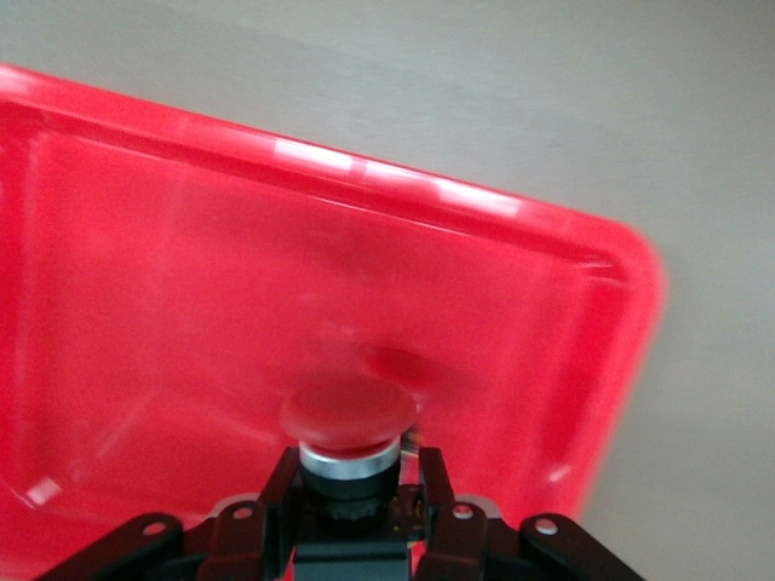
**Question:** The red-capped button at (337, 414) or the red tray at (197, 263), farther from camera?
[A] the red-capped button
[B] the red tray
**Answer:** B

